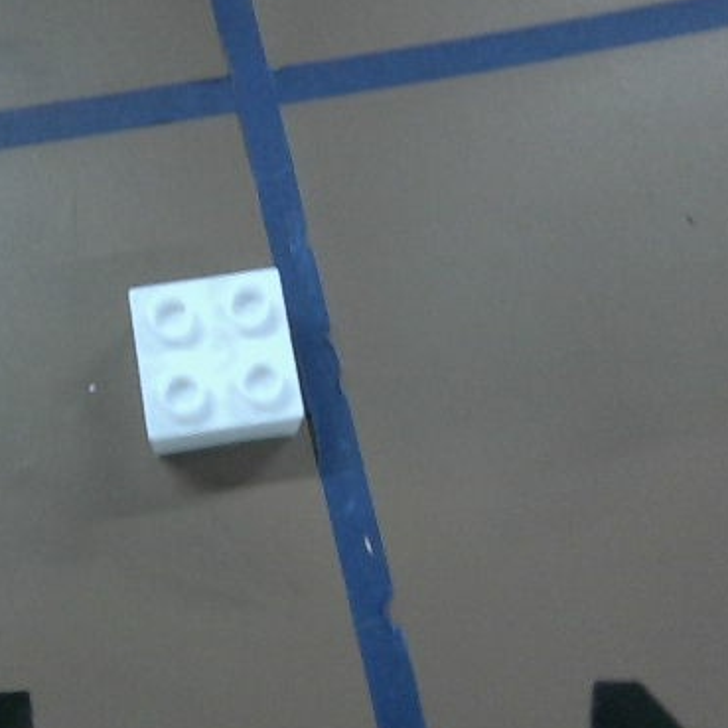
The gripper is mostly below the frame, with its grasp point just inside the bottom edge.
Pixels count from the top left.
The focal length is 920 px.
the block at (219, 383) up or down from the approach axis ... up
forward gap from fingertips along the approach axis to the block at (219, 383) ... 3.2 centimeters
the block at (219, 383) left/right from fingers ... 1.6 centimeters left
